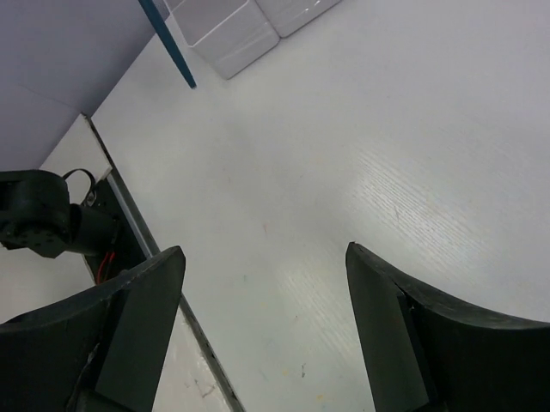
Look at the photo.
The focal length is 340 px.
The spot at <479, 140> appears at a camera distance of 28.0 cm.
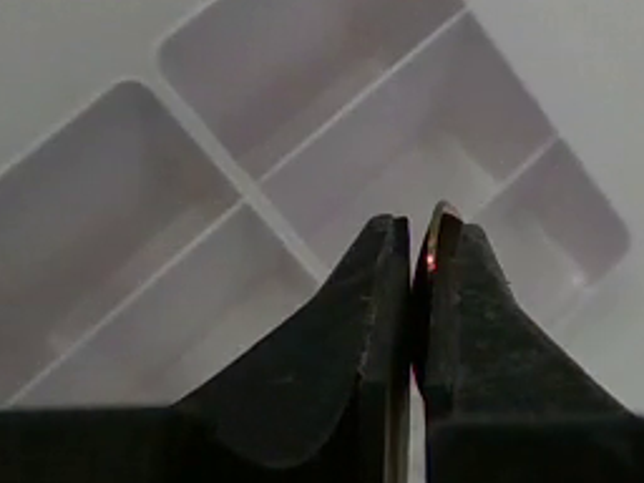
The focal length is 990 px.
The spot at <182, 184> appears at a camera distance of 38.1 cm.
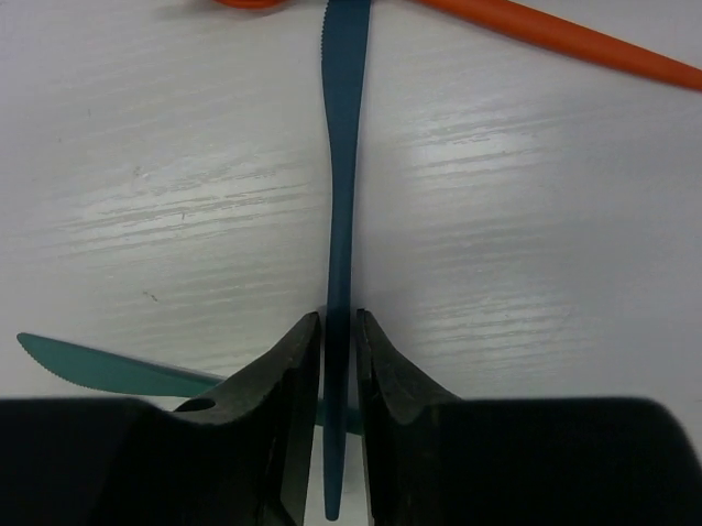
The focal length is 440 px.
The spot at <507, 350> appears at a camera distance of 15.6 cm.
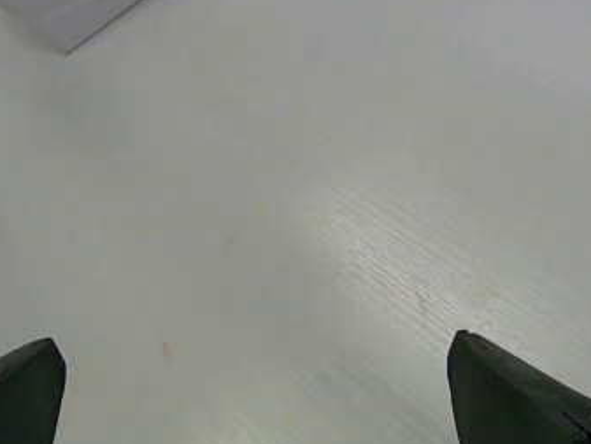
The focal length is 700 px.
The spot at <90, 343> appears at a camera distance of 37.0 cm.
